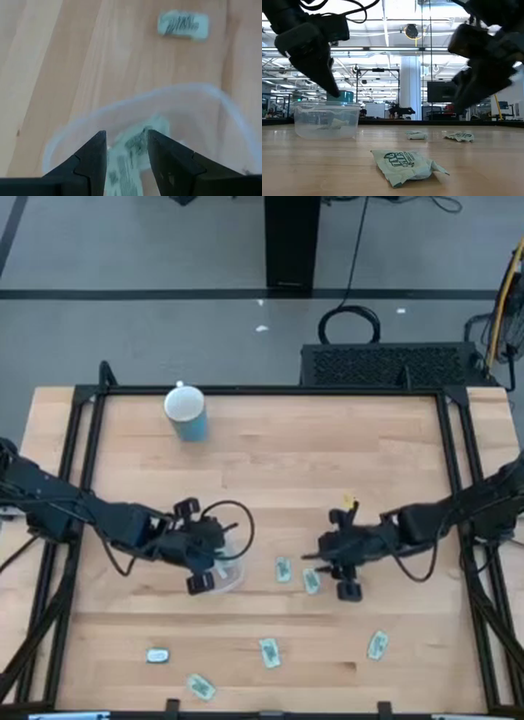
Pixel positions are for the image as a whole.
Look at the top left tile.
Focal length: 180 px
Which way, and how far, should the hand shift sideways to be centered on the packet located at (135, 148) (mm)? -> Compared with the fingertips, the packet located at (135, 148) sits off to the side by 14 mm right.
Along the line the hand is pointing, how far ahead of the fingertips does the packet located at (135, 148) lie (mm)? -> The approach depth from the fingertips to the packet located at (135, 148) is about 45 mm.
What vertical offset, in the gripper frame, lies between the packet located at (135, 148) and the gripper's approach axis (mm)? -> Measured in the wrist cam image, the packet located at (135, 148)'s vertical distance from the end effector's aim line is 39 mm down.
